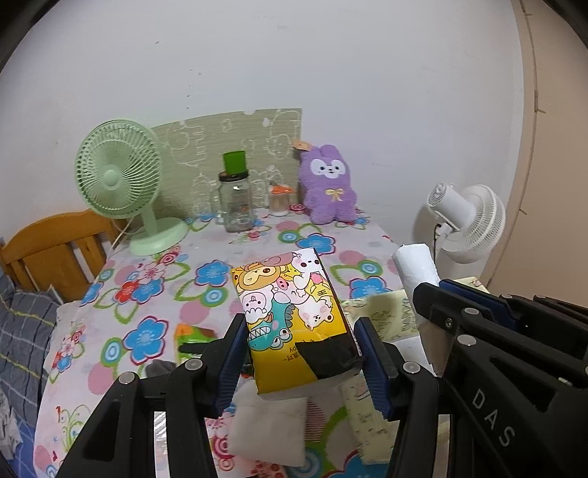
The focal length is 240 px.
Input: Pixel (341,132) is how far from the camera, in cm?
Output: Depth: 62.6 cm.
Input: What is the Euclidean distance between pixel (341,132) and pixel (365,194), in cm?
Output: About 21.7 cm.
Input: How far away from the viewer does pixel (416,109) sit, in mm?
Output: Roughly 610 mm.
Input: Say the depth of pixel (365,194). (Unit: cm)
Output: I'd estimate 73.6 cm.
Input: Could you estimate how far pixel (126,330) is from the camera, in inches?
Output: Around 11.7 in.
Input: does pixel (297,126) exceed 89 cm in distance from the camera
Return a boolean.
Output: false
